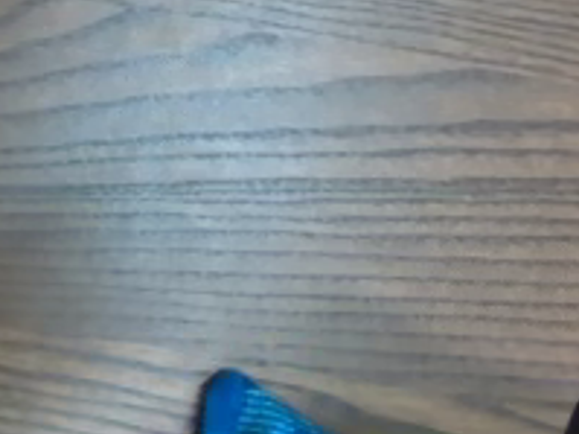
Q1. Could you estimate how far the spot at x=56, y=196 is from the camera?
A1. 33.0 cm

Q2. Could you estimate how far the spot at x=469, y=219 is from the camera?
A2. 37.5 cm

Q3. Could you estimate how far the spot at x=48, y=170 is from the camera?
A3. 32.9 cm

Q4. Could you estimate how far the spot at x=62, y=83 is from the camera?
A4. 32.9 cm

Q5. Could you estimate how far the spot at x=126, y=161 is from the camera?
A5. 33.7 cm

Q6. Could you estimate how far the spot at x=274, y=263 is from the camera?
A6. 35.5 cm

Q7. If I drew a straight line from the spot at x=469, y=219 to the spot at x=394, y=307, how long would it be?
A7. 4.3 cm

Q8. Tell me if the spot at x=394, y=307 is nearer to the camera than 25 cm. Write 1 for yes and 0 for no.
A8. 0

